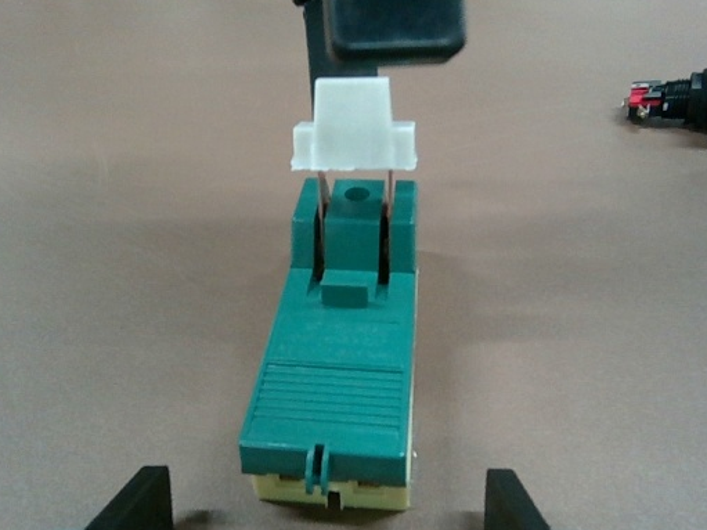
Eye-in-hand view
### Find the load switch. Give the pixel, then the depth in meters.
<332, 360>, 0.152 metres

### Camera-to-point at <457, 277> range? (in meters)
0.223 metres

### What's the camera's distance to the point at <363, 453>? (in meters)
0.130 metres

